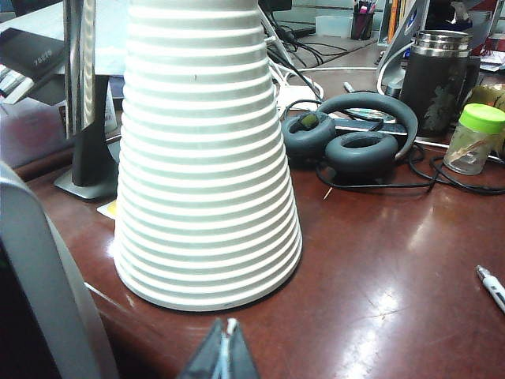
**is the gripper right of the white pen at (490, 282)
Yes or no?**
No

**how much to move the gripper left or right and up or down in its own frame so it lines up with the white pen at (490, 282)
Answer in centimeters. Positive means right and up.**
[19.5, -12.7]

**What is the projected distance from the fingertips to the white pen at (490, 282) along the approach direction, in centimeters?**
15.6

